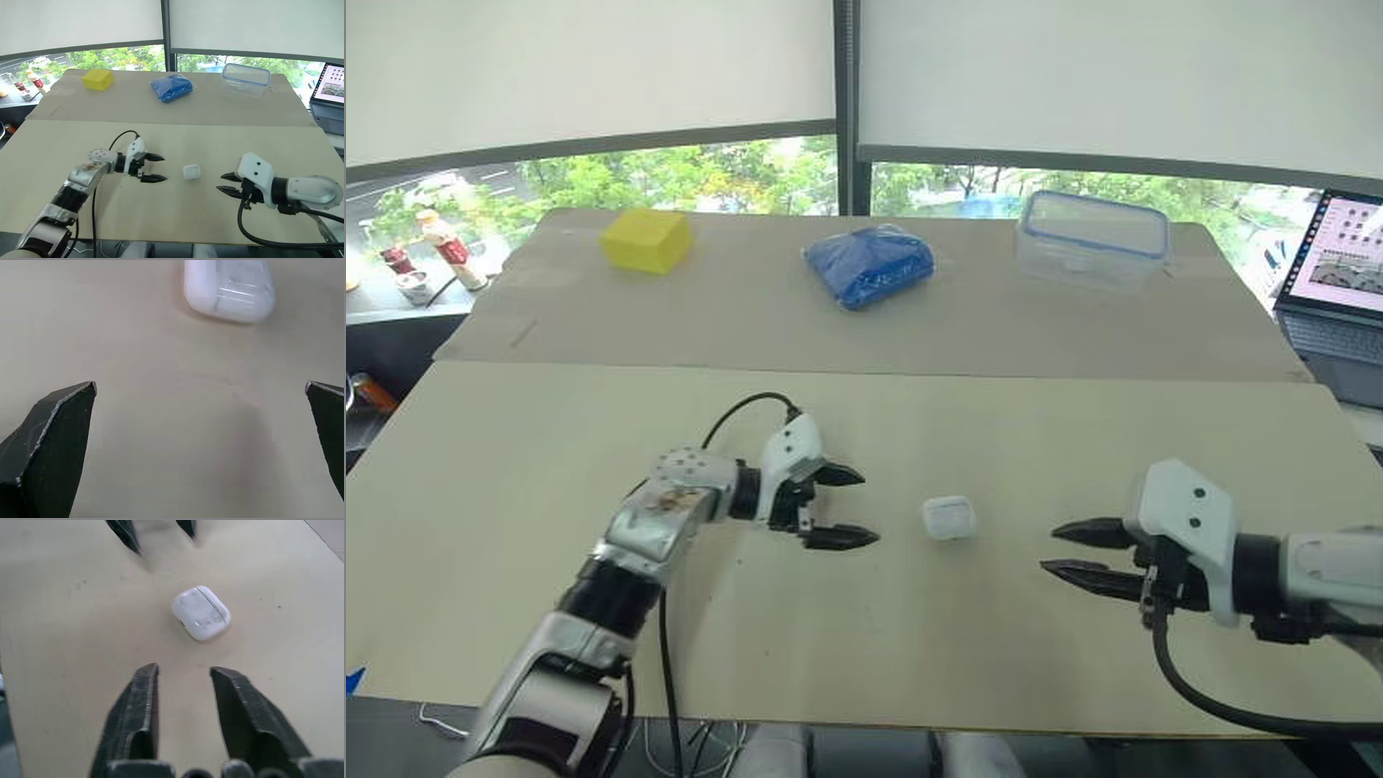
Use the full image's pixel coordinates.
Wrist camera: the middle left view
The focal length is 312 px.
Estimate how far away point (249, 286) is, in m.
0.145
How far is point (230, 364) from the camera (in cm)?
13.4
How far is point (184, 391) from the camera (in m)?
0.122
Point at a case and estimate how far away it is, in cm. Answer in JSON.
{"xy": [228, 280], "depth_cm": 14.3}
